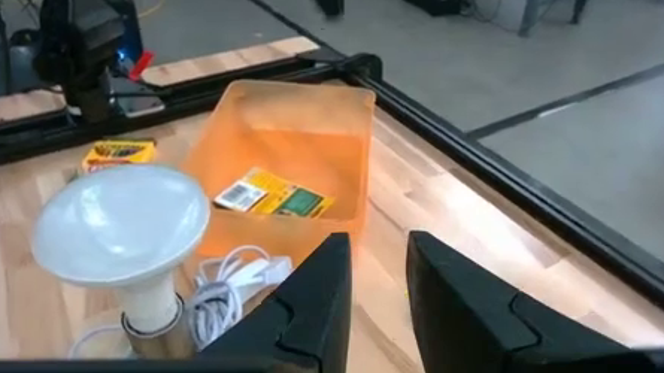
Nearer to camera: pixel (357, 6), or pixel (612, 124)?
pixel (612, 124)

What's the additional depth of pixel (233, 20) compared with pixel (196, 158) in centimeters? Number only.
285

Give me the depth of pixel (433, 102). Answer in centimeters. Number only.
249

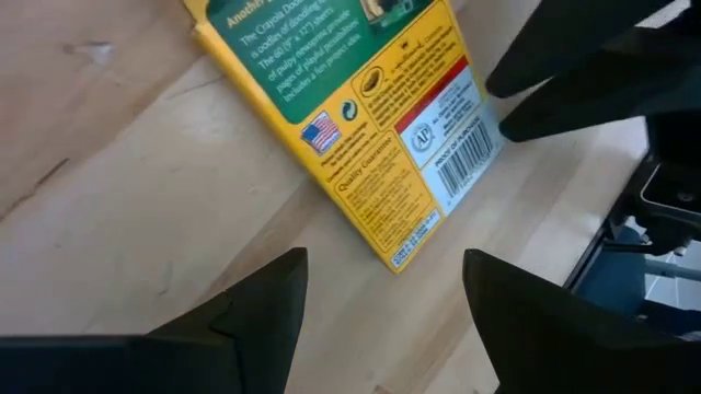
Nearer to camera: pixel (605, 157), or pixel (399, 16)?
pixel (399, 16)

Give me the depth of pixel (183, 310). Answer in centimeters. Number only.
10

